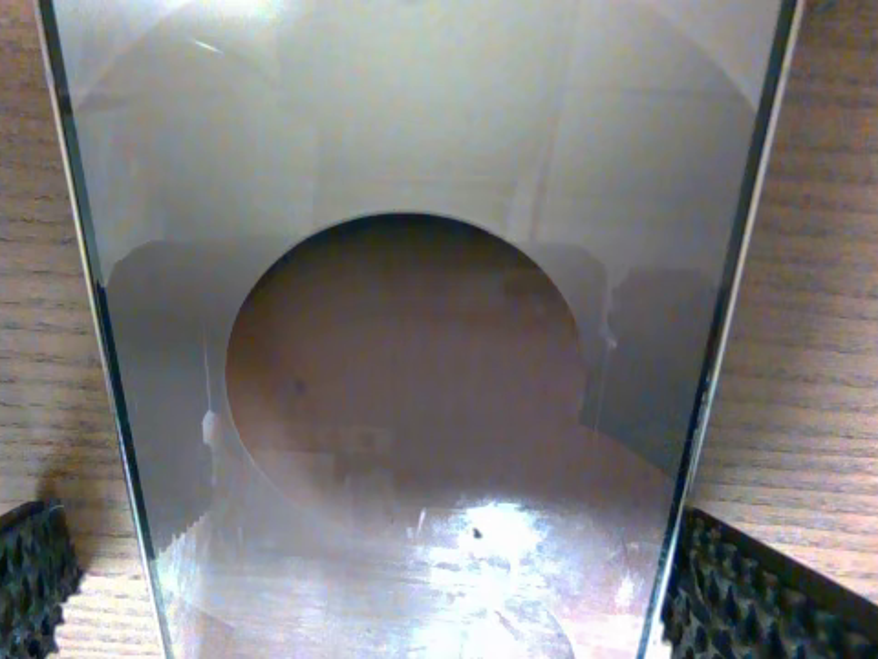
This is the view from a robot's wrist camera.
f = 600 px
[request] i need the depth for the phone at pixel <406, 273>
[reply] Roughly 7.3 cm from the viewpoint.
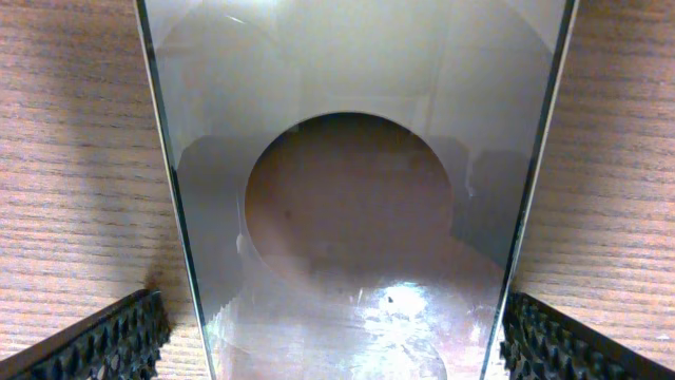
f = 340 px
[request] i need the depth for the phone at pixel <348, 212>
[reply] Roughly 8.0 cm from the viewpoint.
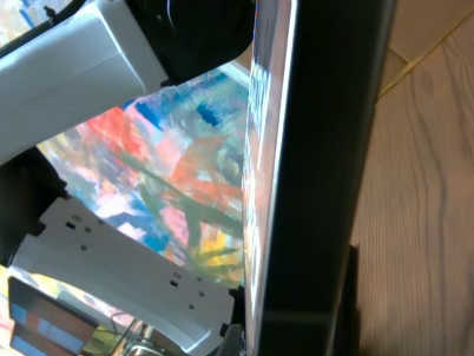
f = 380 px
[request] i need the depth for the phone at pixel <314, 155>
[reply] Roughly 4.2 cm from the viewpoint.
